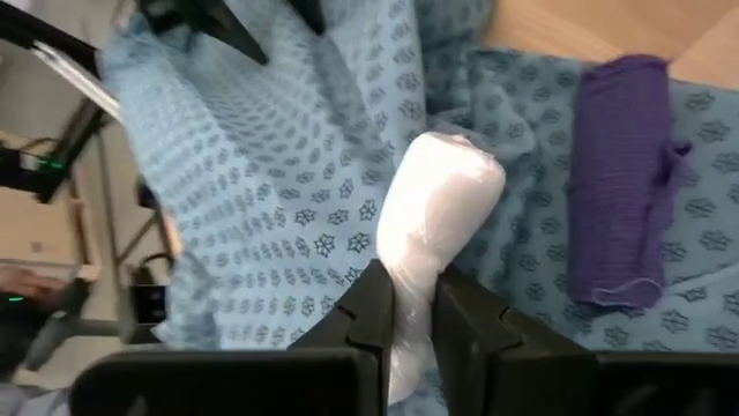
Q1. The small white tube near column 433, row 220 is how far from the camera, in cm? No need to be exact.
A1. 9

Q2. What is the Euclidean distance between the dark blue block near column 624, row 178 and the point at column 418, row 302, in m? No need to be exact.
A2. 0.13

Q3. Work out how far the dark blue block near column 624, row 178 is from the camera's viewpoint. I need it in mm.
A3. 169

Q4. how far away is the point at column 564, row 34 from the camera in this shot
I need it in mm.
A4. 208

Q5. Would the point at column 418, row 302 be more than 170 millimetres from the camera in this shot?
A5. no

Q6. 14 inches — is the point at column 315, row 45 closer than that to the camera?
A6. yes

